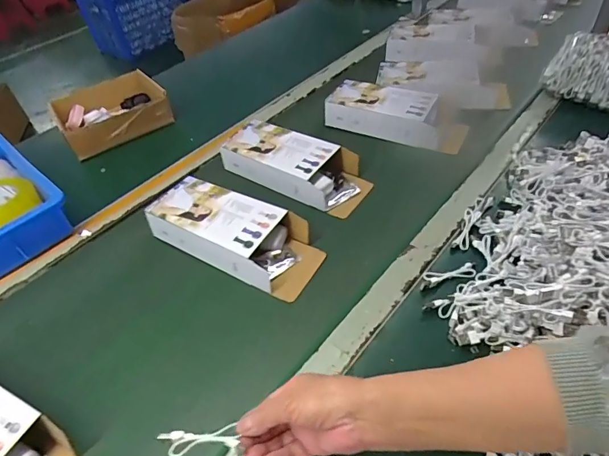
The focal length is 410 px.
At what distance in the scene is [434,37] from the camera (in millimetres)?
929

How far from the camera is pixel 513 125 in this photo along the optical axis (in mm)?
746

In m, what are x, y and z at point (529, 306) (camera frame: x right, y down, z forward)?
(0.231, 0.081, 0.426)

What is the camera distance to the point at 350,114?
76.3 cm

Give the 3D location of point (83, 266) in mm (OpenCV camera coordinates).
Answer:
(-322, 57, 604)

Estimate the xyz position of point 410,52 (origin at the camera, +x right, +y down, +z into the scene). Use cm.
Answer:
(24.5, -40.5, 95.5)

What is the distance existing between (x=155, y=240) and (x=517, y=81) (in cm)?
92.9

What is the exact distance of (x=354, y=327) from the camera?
1.617 ft

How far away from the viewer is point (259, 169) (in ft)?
2.243

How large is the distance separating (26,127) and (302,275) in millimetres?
2391

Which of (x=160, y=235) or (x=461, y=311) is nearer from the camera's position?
(x=461, y=311)

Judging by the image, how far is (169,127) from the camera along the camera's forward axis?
34.36 inches

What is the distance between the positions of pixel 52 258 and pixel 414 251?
53.4 cm

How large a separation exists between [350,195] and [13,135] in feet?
7.482

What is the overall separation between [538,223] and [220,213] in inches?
16.24

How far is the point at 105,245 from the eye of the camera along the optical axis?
0.616 meters

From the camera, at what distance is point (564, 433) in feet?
1.009

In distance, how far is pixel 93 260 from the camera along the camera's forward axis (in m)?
0.608

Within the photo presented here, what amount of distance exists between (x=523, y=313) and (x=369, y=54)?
2.479 ft

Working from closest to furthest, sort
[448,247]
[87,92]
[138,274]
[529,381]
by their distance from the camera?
[529,381], [448,247], [138,274], [87,92]

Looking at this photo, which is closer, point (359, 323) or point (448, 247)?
point (359, 323)

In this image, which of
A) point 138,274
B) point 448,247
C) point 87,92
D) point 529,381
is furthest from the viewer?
point 87,92

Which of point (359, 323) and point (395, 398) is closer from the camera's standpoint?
point (395, 398)
